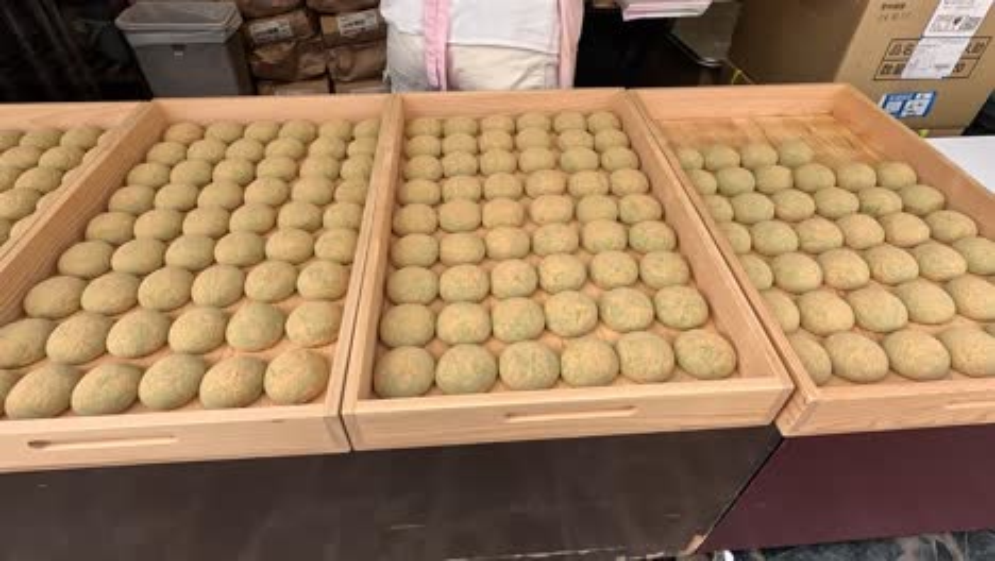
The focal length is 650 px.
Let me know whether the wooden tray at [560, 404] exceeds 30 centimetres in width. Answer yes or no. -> Yes.
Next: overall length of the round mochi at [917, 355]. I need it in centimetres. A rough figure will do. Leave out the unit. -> 7
